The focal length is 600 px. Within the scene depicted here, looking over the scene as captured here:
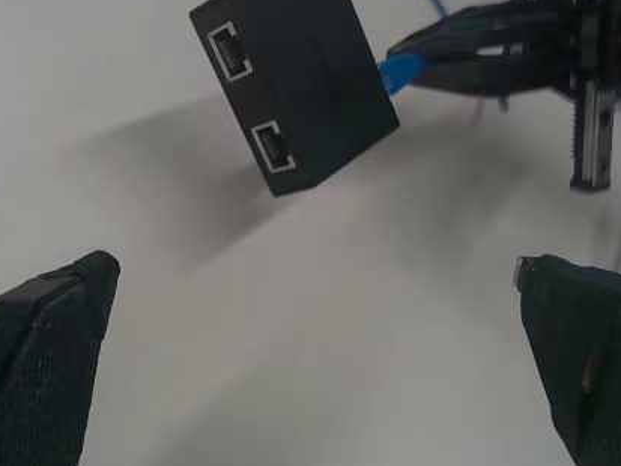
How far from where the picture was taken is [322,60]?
187 mm

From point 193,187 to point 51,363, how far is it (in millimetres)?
146

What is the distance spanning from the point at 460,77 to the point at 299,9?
77 millimetres

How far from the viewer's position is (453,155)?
337 millimetres

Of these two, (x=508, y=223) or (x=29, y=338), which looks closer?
(x=29, y=338)

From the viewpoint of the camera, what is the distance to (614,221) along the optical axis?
39.4 cm

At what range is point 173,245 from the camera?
194 millimetres

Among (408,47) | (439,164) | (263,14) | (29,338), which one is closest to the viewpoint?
(29,338)

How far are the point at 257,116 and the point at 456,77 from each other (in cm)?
9.0

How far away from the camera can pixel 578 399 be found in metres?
0.083

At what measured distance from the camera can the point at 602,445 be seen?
0.077 metres

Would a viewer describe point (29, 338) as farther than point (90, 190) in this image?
No

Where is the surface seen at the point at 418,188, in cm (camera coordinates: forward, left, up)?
(29.7, -5.3, 2.2)

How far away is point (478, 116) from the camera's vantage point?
15.15 inches

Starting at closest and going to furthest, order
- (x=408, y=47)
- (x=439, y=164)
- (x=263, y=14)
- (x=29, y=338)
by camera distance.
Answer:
(x=29, y=338) < (x=263, y=14) < (x=408, y=47) < (x=439, y=164)

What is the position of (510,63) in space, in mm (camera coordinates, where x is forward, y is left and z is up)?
(229, -76, 65)

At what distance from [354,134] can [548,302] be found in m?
0.112

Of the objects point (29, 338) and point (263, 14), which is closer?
point (29, 338)

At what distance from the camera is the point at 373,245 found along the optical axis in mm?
250

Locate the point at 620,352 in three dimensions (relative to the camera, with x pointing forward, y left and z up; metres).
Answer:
(0.075, -0.038, -0.015)

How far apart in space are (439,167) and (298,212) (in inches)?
4.47

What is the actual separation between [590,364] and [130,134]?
174 mm

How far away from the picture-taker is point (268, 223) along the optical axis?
0.225 meters
